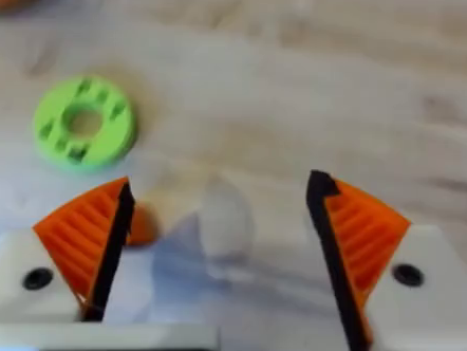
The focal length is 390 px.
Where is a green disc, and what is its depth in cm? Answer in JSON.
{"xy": [82, 150], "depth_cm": 34.5}
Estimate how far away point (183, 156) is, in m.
0.362
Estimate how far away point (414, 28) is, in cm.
39.4
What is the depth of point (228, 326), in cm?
32.7
